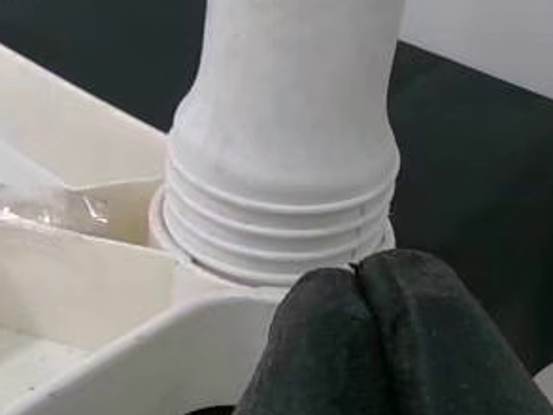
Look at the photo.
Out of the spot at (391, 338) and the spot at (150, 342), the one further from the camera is the spot at (150, 342).
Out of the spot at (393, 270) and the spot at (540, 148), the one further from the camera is the spot at (540, 148).
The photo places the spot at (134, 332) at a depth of 157 millimetres.
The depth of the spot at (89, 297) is 184 millimetres.
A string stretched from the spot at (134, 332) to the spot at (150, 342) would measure 4 millimetres.
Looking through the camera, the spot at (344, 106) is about 157 millimetres away.
